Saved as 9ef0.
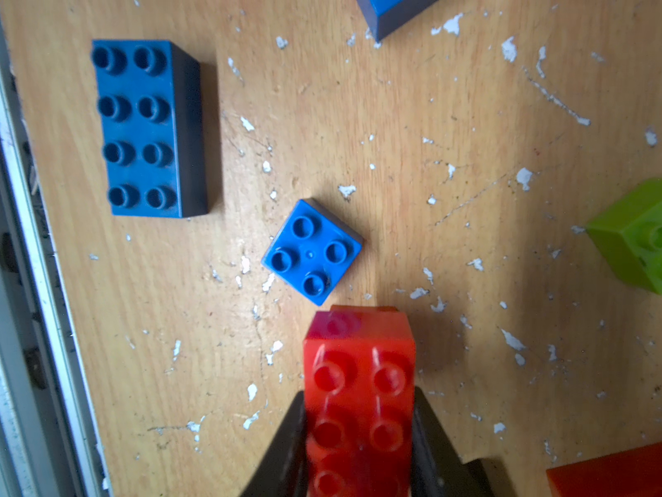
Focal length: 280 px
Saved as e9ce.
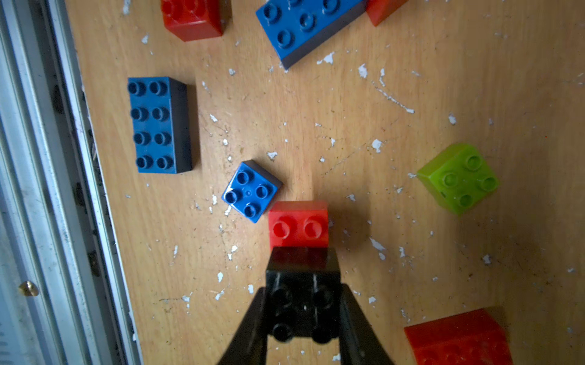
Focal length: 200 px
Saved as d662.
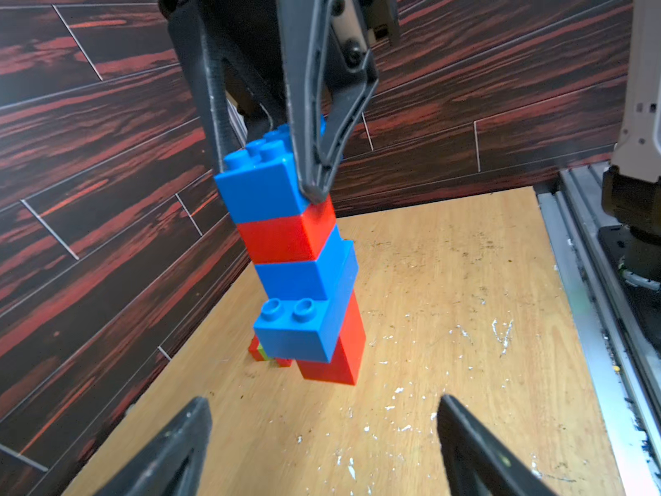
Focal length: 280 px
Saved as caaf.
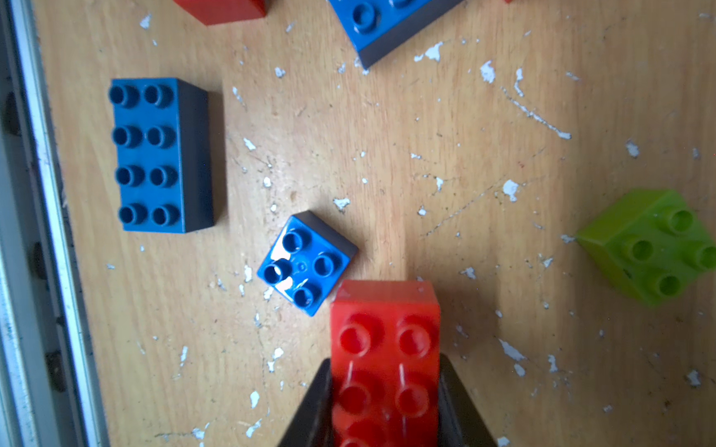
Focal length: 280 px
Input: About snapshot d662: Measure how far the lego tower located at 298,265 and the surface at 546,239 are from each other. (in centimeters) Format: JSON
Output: {"value_cm": 52.0}
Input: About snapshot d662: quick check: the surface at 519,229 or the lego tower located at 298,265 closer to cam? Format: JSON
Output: {"value": "lego tower located at 298,265"}
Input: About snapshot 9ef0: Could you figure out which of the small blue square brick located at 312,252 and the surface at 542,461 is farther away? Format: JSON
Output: {"value": "surface at 542,461"}
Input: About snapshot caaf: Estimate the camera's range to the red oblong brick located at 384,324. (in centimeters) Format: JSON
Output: {"value_cm": 7.6}
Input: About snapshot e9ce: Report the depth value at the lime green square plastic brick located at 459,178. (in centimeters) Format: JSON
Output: {"value_cm": 12.7}
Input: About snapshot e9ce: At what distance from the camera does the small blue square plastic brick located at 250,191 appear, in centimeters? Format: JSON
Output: {"value_cm": 14.5}
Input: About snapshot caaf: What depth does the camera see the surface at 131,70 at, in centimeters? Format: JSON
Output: {"value_cm": 14.3}
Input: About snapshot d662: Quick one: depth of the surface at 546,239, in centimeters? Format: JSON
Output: {"value_cm": 47.8}
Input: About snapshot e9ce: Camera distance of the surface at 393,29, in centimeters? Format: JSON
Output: {"value_cm": 13.5}
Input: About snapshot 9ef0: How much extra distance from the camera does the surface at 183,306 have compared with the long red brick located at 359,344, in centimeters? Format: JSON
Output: {"value_cm": 7.5}
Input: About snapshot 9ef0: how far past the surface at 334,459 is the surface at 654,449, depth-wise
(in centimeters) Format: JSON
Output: {"value_cm": 5.2}
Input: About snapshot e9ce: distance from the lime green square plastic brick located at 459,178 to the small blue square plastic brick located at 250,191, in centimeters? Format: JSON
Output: {"value_cm": 13.5}
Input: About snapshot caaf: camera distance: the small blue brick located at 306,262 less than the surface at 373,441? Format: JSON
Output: {"value": false}
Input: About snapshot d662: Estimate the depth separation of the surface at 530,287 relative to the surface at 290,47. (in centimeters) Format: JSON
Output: {"value_cm": 32.5}
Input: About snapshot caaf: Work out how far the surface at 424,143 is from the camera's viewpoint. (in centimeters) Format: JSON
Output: {"value_cm": 12.3}
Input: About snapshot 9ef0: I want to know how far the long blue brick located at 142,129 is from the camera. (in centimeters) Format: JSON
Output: {"value_cm": 11.5}
